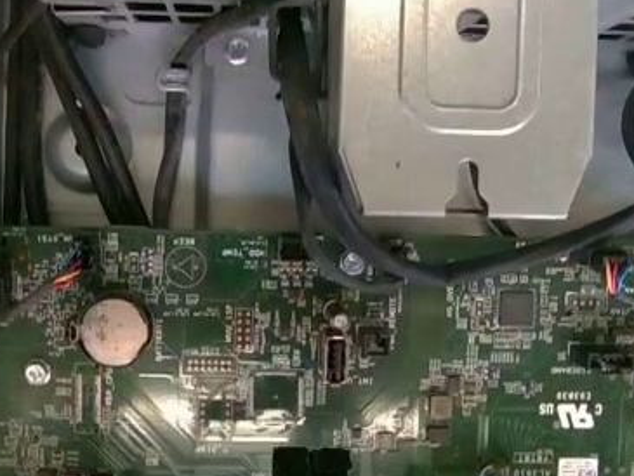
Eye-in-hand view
In camera coordinates, the spot at pixel (471, 37) has a depth of 5.0in.
The straight-line distance between the spot at pixel (13, 357) and the spot at pixel (422, 268) is 4.9in.
The camera sees the spot at pixel (358, 468) at a depth of 8.6in.
The camera sees the spot at pixel (13, 37) at a depth of 7.1in.
The depth of the spot at pixel (422, 268) is 7.3in.
The range from the camera to the spot at pixel (124, 351) is 7.9in.
As the crow flies, the spot at pixel (358, 468) to the spot at pixel (124, 351) is 3.2in.
Judging by eye, the spot at pixel (601, 264) is 8.0in from the camera.
